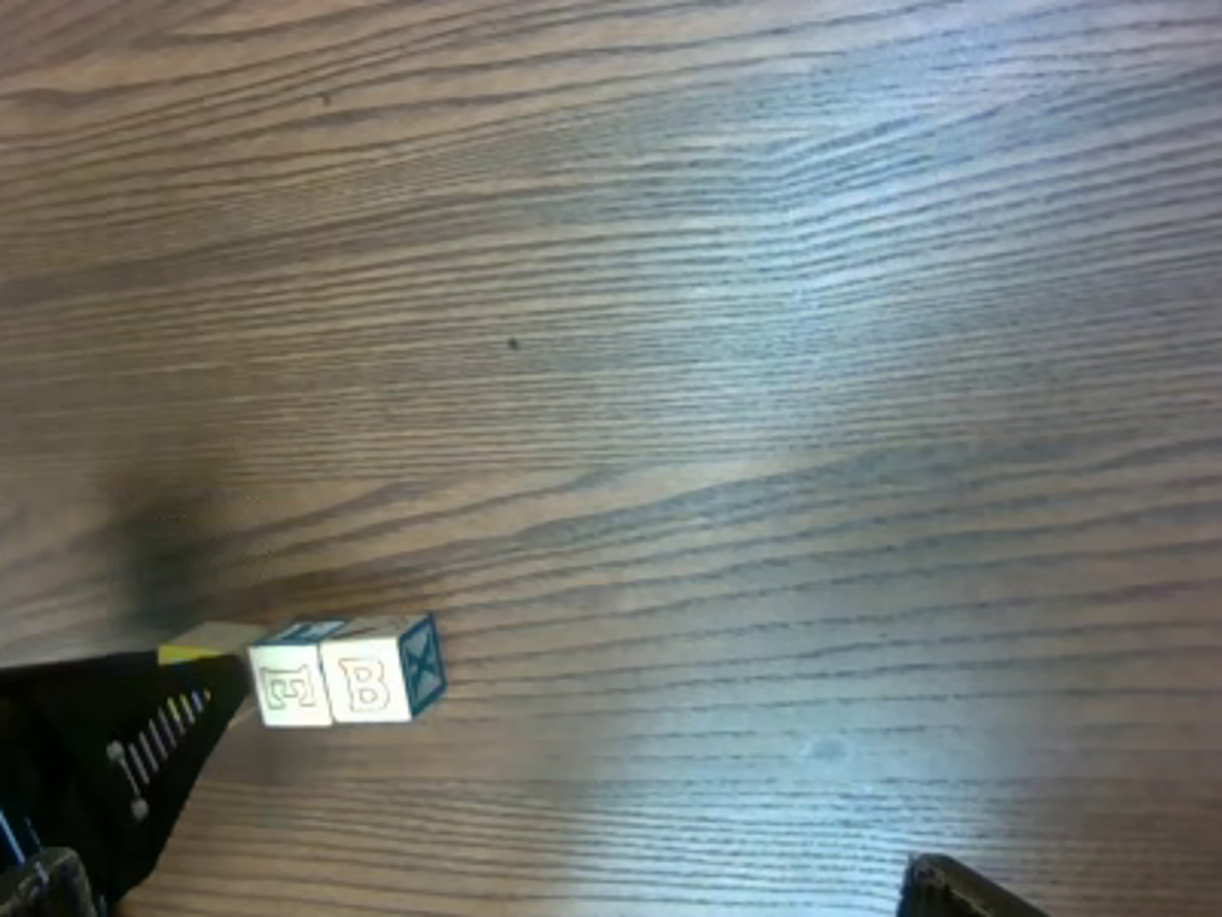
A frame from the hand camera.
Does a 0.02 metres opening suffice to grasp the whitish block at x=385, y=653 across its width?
No
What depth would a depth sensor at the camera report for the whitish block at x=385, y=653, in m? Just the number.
0.330
